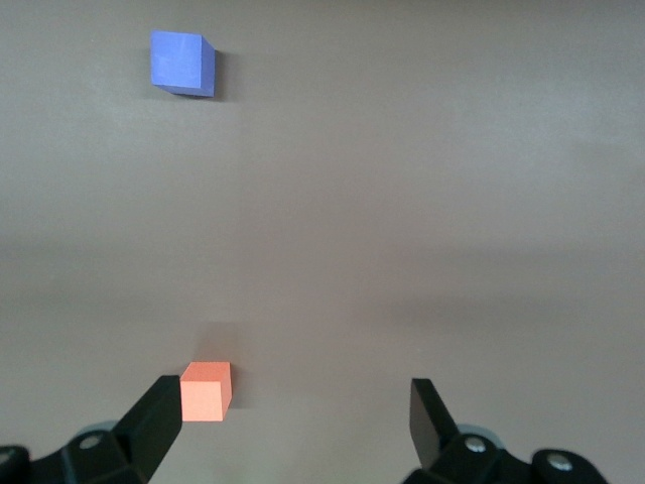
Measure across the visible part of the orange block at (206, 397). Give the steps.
Actual span ≈ 8.2 cm
Endpoints: (206, 362), (206, 420)
Span in pixels = 420 − 362 = 58 px
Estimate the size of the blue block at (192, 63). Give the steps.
Actual span ≈ 7.8 cm
Endpoints: (151, 61), (215, 65)
Span in pixels = √((215 − 151)² + (65 − 61)²) = 64 px
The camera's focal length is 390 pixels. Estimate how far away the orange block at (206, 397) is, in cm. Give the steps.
Depth = focal length × actual span ÷ span in pixels = 390 × 8.2 ÷ 58 = 55.1 cm
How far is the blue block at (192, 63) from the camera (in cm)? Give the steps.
Depth = focal length × actual span ÷ span in pixels = 390 × 7.8 ÷ 64 = 47.5 cm
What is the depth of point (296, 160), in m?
0.543
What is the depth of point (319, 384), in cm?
61.2
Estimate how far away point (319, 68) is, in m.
0.519
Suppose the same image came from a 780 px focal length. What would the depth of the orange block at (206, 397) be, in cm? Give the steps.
Depth = focal length × actual span ÷ span in pixels = 780 × 8.2 ÷ 58 = 110.3 cm
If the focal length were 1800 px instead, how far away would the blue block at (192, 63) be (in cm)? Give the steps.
Depth = focal length × actual span ÷ span in pixels = 1800 × 7.8 ÷ 64 = 219.4 cm
